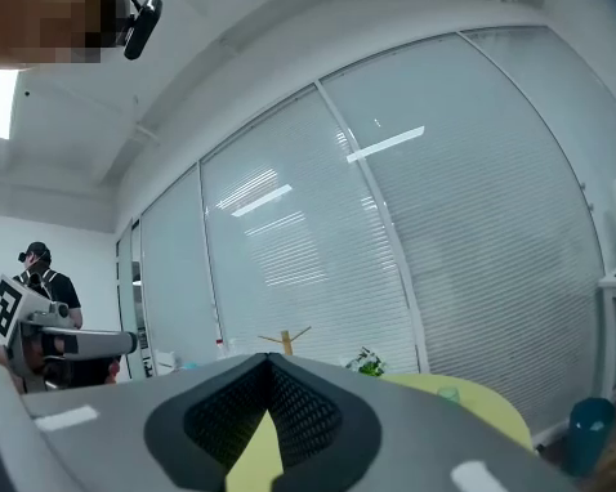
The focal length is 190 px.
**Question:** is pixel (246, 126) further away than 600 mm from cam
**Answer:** yes

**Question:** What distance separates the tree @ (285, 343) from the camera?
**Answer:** 470 mm

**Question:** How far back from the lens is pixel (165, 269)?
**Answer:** 1403 mm

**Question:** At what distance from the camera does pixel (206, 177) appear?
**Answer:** 1348 mm

